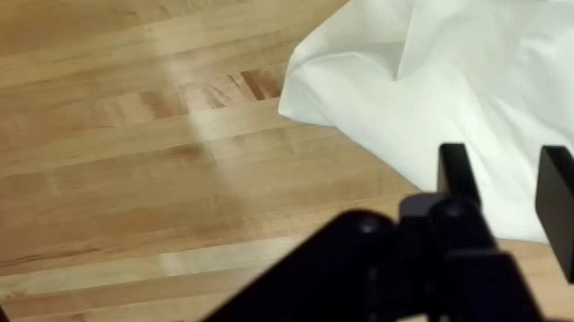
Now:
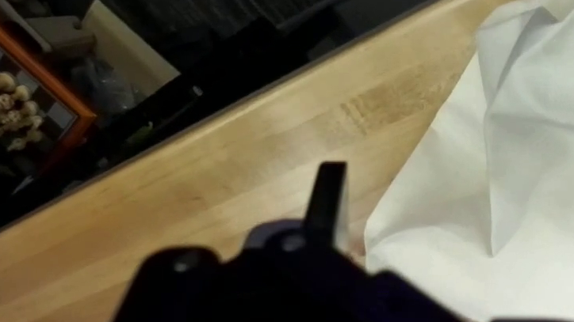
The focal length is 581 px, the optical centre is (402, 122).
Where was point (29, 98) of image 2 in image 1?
out of view
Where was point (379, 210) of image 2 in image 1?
[307, 41]
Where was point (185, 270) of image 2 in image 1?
on the gripper
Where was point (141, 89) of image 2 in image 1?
out of view
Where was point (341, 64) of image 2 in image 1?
out of view
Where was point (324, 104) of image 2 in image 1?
out of view
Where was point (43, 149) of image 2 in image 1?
out of view
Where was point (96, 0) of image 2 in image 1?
out of view
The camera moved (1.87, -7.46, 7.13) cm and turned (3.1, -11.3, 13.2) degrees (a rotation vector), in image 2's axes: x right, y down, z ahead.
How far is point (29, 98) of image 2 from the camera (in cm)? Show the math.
Match in image 1: out of view, so can't triangulate
Depth by eye: about 108.1 cm
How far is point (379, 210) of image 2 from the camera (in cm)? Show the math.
Match in image 1: (307, 41)
Lens distortion: small
Without the rotation = (307, 41) rotated by (-3.1, 11.3, -13.2) degrees = (410, 84)
Parallax in y = 84 - 210 = -126 px
Pixels from centre = 84 - 122 = -38 px
Depth = (focal length * move down - pixels from centre * move ahead) / parallax = (581 * (-7.46) - (-38) * 7.13) / (-126) = (-4334.26 - (-270.94)) / (-126) = -4063.32 / (-126) = 32.2 cm
